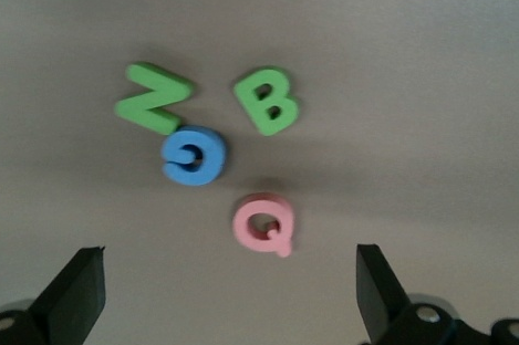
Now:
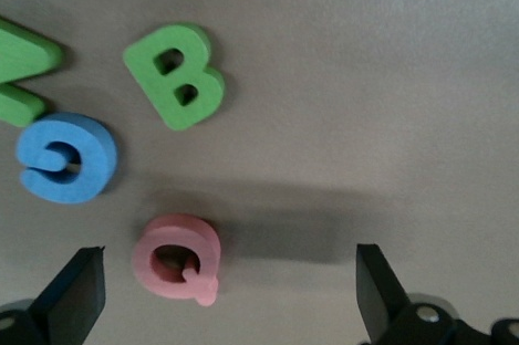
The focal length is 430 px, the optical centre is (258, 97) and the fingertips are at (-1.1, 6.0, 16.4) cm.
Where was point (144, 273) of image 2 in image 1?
[242, 234]
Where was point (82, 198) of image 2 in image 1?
[203, 181]
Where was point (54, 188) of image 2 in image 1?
[186, 175]
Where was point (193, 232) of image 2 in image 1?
[275, 203]
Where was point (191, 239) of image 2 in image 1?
[274, 208]
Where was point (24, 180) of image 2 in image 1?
[166, 170]
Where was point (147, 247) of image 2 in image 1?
[244, 215]
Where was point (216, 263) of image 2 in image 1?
[291, 225]
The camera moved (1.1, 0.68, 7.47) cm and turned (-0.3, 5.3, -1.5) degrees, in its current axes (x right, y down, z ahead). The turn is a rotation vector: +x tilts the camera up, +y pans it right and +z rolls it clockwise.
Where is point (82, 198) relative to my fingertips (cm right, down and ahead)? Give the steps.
In image 1: (203, 181)
Lens distortion: small
With the camera's turn undone = (203, 181) rotated by (0.3, -5.3, 1.5) degrees = (160, 178)
Disparity in x = 160 − 82 = 78 px
Pixels from centre = 160 − 258 = -98 px
Depth = (focal length × move right − pixels from centre × move ahead) ÷ disparity = (430 × 1.1 − (-98) × 7.47) ÷ 78 = (473 − (-732.06)) ÷ 78 = 1205.06 ÷ 78 = 15.4 cm
Right of the camera = (x − centre x) × depth ÷ focal length = (82 − 258) × 15.4 ÷ 430 = -6.3 cm
Down from the camera = (y − centre y) × depth ÷ focal length = (198 − 97) × 15.4 ÷ 430 = 3.6 cm
From the fingertips = (right, down, depth) − fingertips = (-6.3, 3.6, 15.4) − (-1.1, 6.0, 16.4) = (-5.2, -2.4, -1.0) cm
Between the fingers? no
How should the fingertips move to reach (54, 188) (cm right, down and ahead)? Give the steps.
In image 1: (186, 175)
Lens distortion: small
With the camera's turn undone = (186, 175) rotated by (0.3, -5.3, 1.5) degrees = (142, 172)
Disparity in x = 142 − 54 = 88 px
Pixels from centre = 142 − 258 = -116 px
Depth = (focal length × move right − pixels from centre × move ahead) ÷ disparity = (430 × 1.1 − (-116) × 7.47) ÷ 88 = (473 − (-866.52)) ÷ 88 = 1339.52 ÷ 88 = 15.2 cm
Right of the camera = (x − centre x) × depth ÷ focal length = (54 − 258) × 15.2 ÷ 430 = -7.2 cm
Down from the camera = (y − centre y) × depth ÷ focal length = (188 − 97) × 15.2 ÷ 430 = 3.2 cm
From the fingertips = (right, down, depth) − fingertips = (-7.2, 3.2, 15.2) − (-1.1, 6.0, 16.4) = (-6.1, -2.8, -1.2) cm
Between the fingers? no
